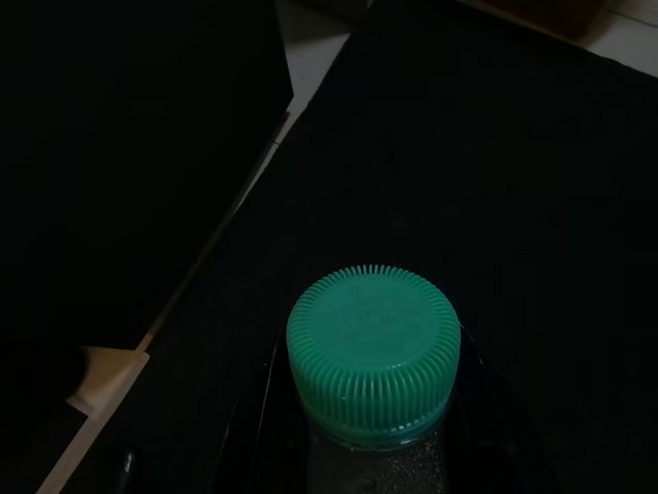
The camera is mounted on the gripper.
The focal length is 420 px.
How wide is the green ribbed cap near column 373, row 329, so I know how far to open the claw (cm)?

~2.9 centimetres.

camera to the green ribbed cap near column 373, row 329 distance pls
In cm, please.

~7.1 centimetres.

